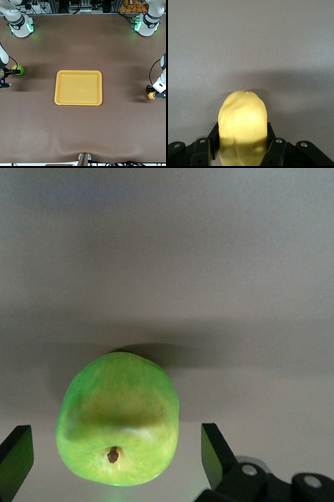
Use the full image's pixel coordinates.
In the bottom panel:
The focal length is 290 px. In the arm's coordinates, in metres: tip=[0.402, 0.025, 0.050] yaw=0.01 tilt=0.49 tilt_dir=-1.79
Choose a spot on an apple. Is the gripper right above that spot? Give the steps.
Apple: at (117, 419)
Spot straight below the gripper: (117, 429)
Gap right in the image ≈ 0.001 m
Gap up in the image ≈ 0.014 m
Image right, in the arm's axes = (cos(yaw), sin(yaw)) = (cos(0.01), sin(0.01)) = (1.000, 0.010)
Image up, in the arm's axes = (-sin(yaw), cos(yaw)) = (-0.010, 1.000)
Move = gap right × image right + gap up × image up = 0.001 × (1.000, 0.010) + 0.014 × (-0.010, 1.000) = (0.001, 0.014) m
New position = tip + move = (0.402, 0.025) + (0.001, 0.014) = (0.403, 0.039) m
Length of the move = √(0.001² + 0.014²) = 0.014 m
Lined up (within 0.02 m)? 0.014 < 0.02, so yes
